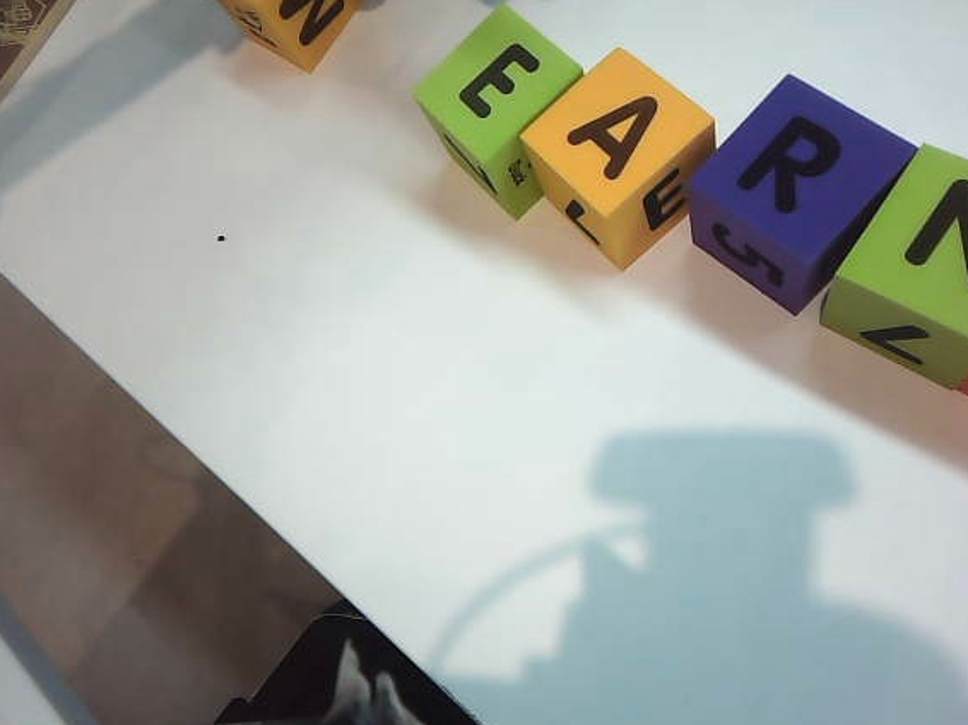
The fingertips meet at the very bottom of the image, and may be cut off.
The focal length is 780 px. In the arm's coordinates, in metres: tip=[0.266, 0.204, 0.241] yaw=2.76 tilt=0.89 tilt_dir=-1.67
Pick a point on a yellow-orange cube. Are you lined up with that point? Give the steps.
Yellow-orange cube: pixel (616, 147)
Going straight down, the gripper lands at: (610, 662)
Offset right in the picture ≈ 0.017 m
Offset up in the picture ≈ 0.178 m
Picture right, in the arm's axes = (cos(yaw), sin(yaw)) = (cos(2.76), sin(2.76)) = (-0.928, 0.372)
Picture up, in the arm's axes = (-sin(yaw), cos(yaw)) = (-0.372, -0.928)
Move = offset right × picture right + offset up × picture up = 0.017 × (-0.928, 0.372) + 0.178 × (-0.372, -0.928) = (-0.082, -0.159) m
New position = tip + move = (0.266, 0.204) + (-0.082, -0.159) = (0.184, 0.045) m
Distance to move = √((-0.082)² + (-0.159)²) = 0.179 m
Lined up (within 0.02 m)? 0.179 ≥ 0.02, so no
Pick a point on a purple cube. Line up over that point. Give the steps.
Purple cube: pixel (784, 199)
Going straight down, the gripper lands at: (610, 662)
Offset right in the picture ≈ 0.070 m
Offset up in the picture ≈ 0.149 m
Picture right, in the arm's axes = (cos(yaw), sin(yaw)) = (cos(2.76), sin(2.76)) = (-0.928, 0.372)
Picture up, in the arm's axes = (-sin(yaw), cos(yaw)) = (-0.372, -0.928)
Move = offset right × picture right + offset up × picture up = 0.070 × (-0.928, 0.372) + 0.149 × (-0.372, -0.928) = (-0.120, -0.112) m
New position = tip + move = (0.266, 0.204) + (-0.120, -0.112) = (0.146, 0.092) m
Distance to move = √((-0.120)² + (-0.112)²) = 0.164 m
Lined up before the move (within 0.02 m)? 0.164 ≥ 0.02, so no
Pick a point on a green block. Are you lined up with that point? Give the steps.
Green block: pixel (507, 72)
Going straight down, the gripper lands at: (610, 662)
Offset right in the picture ≈ -0.023 m
Offset up in the picture ≈ 0.219 m
Picture right, in the arm's axes = (cos(yaw), sin(yaw)) = (cos(2.76), sin(2.76)) = (-0.928, 0.372)
Picture up, in the arm's axes = (-sin(yaw), cos(yaw)) = (-0.372, -0.928)
Move = offset right × picture right + offset up × picture up = -0.023 × (-0.928, 0.372) + 0.219 × (-0.372, -0.928) = (-0.060, -0.212) m
New position = tip + move = (0.266, 0.204) + (-0.060, -0.212) = (0.206, -0.008) m
Distance to move = √((-0.060)² + (-0.212)²) = 0.220 m
Lined up (within 0.02 m)? 0.220 ≥ 0.02, so no
